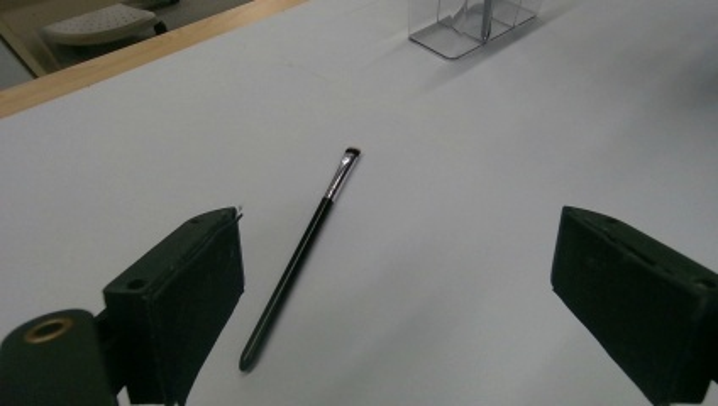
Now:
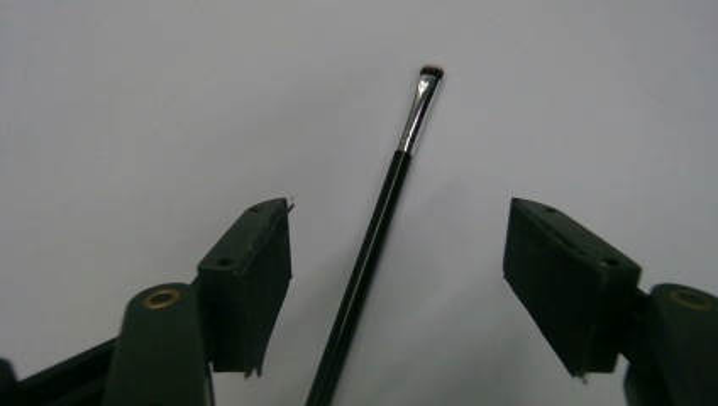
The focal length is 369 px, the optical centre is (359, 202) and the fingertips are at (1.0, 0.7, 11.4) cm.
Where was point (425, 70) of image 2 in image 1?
[349, 150]
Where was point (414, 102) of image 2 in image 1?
[337, 169]
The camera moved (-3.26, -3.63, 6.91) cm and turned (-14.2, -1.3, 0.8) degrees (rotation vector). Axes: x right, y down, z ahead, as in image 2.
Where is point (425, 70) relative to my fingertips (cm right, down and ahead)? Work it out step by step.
Match in image 1: (349, 150)
Lens distortion: small
With the camera's turn undone = (349, 150) rotated by (14.2, 1.3, -0.8) degrees = (356, 51)
Disparity in x = 356 - 425 = -69 px
Pixels from centre = 356 - 359 = -3 px
Depth = (focal length · move right - pixels from centre · move ahead) / disparity = (369 · (-3.26) - (-3) · 6.91) / (-69) = (-1202.94 - (-20.73)) / (-69) = -1182.21 / (-69) = 17.1 cm
Right of the camera = (x - centre x) · depth / focal length = (425 - 359) · 17.1 / 369 = 3.1 cm
Down from the camera = (y - centre y) · depth / focal length = (70 - 202) · 17.1 / 369 = -6.1 cm
Offset = (right, down, depth) - fingertips = (3.1, -6.1, 17.1) - (1.0, 0.7, 11.4) = (2.1, -6.8, 5.7) cm
Between the fingers? no
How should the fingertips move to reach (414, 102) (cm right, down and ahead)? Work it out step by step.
Match in image 1: (337, 169)
Lens distortion: small
With the camera's turn undone = (337, 169) rotated by (14.2, 1.3, -0.8) degrees = (343, 73)
Disparity in x = 343 - 414 = -71 px
Pixels from centre = 343 - 359 = -16 px
Depth = (focal length · move right - pixels from centre · move ahead) / disparity = (369 · (-3.26) - (-16) · 6.91) / (-71) = (-1202.94 - (-110.56)) / (-71) = -1092.38 / (-71) = 15.4 cm
Right of the camera = (x - centre x) · depth / focal length = (414 - 359) · 15.4 / 369 = 2.3 cm
Down from the camera = (y - centre y) · depth / focal length = (102 - 202) · 15.4 / 369 = -4.2 cm
Offset = (right, down, depth) - fingertips = (2.3, -4.2, 15.4) - (1.0, 0.7, 11.4) = (1.3, -4.9, 4.0) cm
Between the fingers? no
